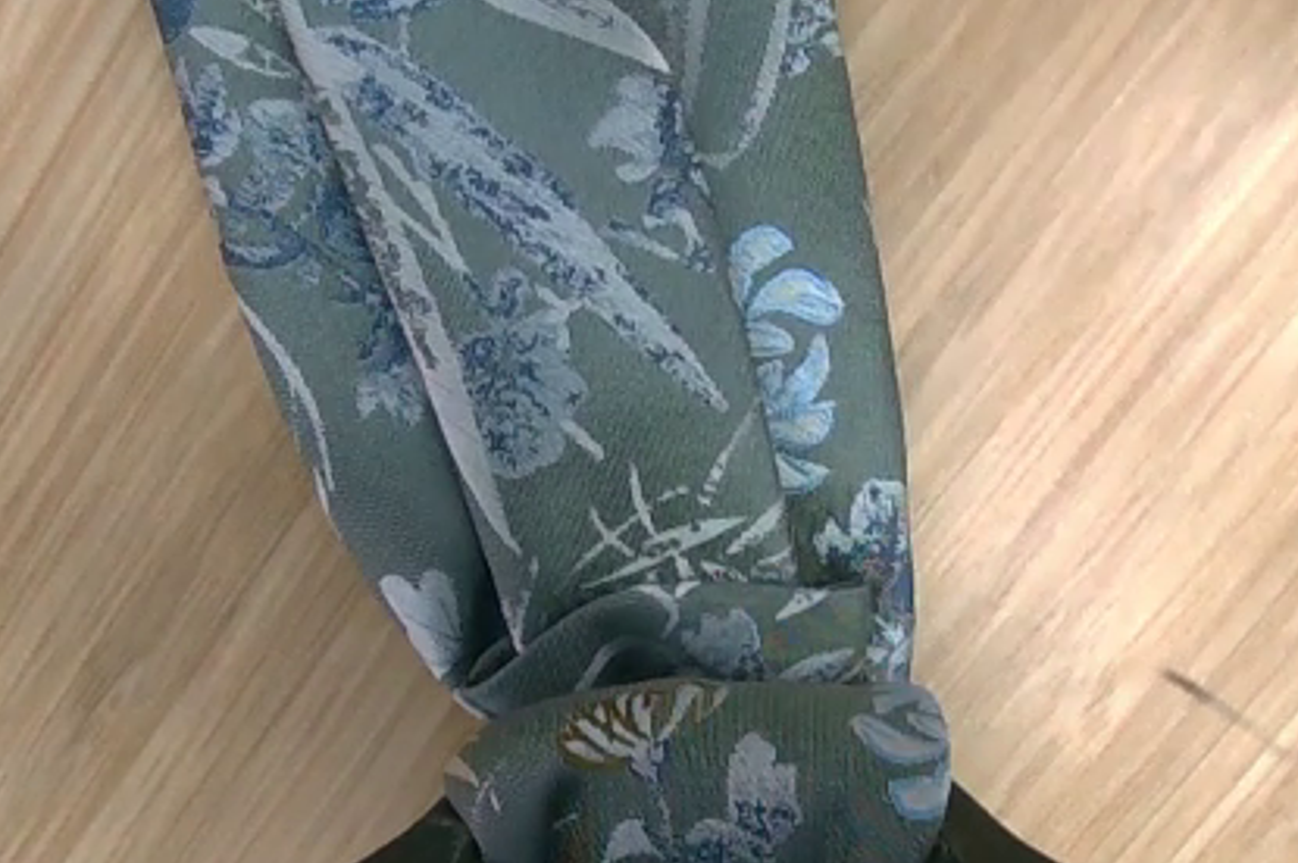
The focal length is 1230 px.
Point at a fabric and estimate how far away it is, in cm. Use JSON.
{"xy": [511, 92], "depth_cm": 12.0}
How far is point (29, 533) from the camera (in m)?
0.140
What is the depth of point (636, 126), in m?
0.121
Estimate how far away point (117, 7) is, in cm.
12.6
